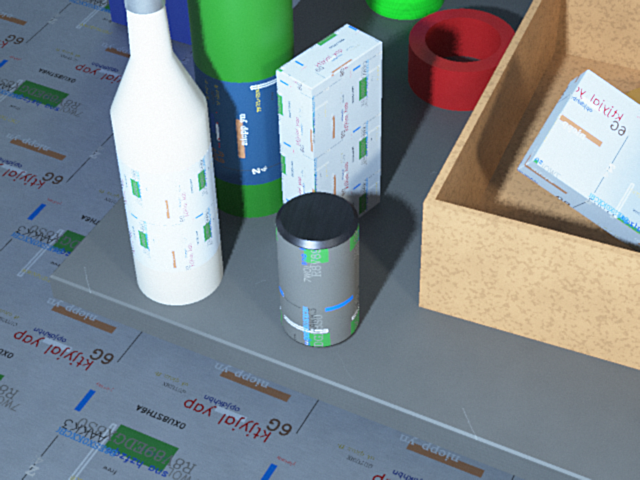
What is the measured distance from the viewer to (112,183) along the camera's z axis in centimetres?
229.7

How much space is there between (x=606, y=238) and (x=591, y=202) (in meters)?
0.126

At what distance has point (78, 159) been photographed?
7.687 feet

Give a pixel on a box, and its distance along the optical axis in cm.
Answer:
(333,119), 115.7 cm

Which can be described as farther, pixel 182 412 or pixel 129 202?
pixel 182 412

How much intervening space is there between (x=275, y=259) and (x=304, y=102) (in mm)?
167

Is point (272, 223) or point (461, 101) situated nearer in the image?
point (272, 223)

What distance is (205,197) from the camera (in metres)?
1.130

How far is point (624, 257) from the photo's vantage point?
105.6 centimetres

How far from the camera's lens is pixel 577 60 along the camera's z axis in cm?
142.8

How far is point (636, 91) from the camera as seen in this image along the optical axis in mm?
1332

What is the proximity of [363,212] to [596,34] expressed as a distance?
0.333 m

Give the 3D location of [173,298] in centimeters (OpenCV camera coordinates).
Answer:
(-12.6, 5.0, 118.7)

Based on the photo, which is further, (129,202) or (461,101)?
(461,101)

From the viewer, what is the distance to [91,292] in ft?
3.962

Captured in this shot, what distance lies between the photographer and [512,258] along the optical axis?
3.622 feet

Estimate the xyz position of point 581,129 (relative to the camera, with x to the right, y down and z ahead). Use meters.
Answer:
(0.213, -0.090, 1.124)

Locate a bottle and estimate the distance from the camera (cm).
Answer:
[166, 165], 108.3 cm
